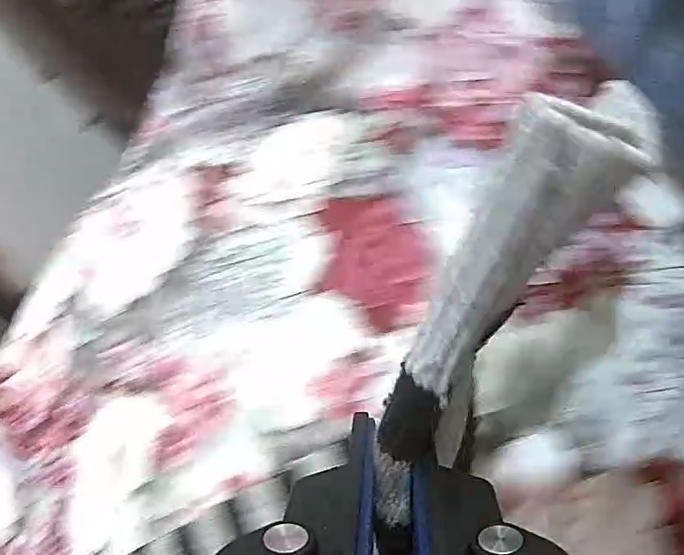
estimated 3D distance, the flowered cloth at 296,216 to the point at 344,490 (meters) = 0.225
the point at 209,119 camera depth (meters) = 0.391
the point at 344,490 z distance from camera (meters) = 0.088
the point at 22,145 rearward offset from the flowered cloth at 296,216 (meters) = 0.417
the point at 445,112 vs the point at 233,6 nearer camera = point at 445,112
